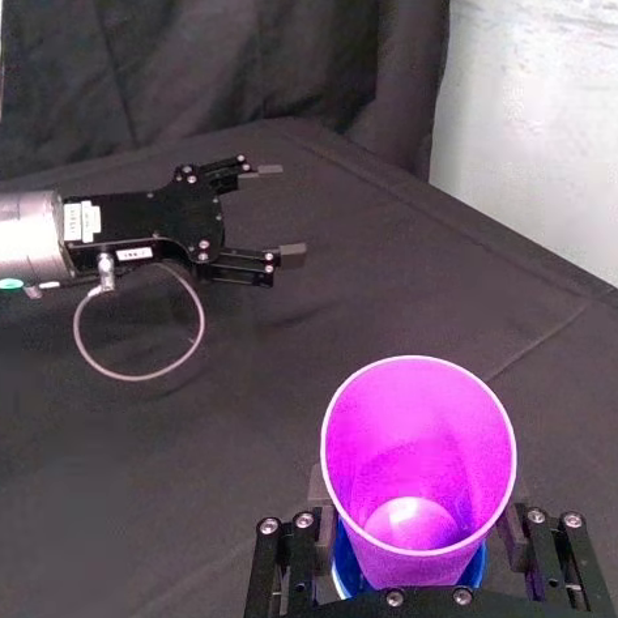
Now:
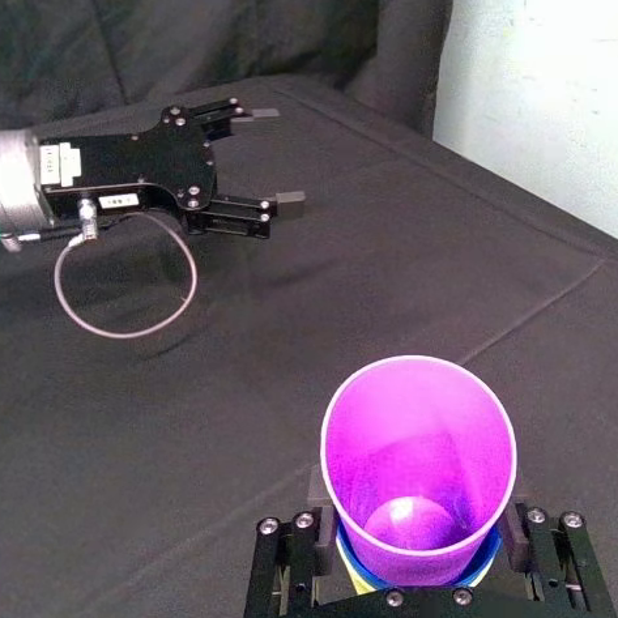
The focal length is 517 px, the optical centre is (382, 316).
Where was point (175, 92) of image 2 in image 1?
[184, 135]
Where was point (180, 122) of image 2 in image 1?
[192, 179]
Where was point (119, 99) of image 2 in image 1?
[131, 143]
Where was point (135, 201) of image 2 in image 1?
[149, 254]
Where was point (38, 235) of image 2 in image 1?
[58, 283]
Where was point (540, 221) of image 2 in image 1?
[530, 263]
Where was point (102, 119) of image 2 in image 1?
[114, 163]
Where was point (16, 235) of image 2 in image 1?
[37, 284]
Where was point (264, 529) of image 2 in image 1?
on the gripper
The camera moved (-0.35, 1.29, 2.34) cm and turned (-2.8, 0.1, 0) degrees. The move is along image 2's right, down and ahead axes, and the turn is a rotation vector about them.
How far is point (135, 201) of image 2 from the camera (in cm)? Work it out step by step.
In image 1: (149, 254)
Lens distortion: small
With the camera's turn undone = (149, 254) rotated by (2.8, -0.1, 0) degrees = (146, 228)
Parallax in y = 228 - 201 = 27 px
Pixels from centre = 228 - 316 = -88 px
Depth = (focal length * move down - pixels from centre * move ahead) / parallax = (517 * 1.29 - (-88) * 2.34) / 27 = (666.93 - (-205.92)) / 27 = 872.85 / 27 = 32.3 cm
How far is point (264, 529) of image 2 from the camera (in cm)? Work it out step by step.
In image 1: it moves with the camera, so can't triangulate
Estimated depth: about 15.2 cm
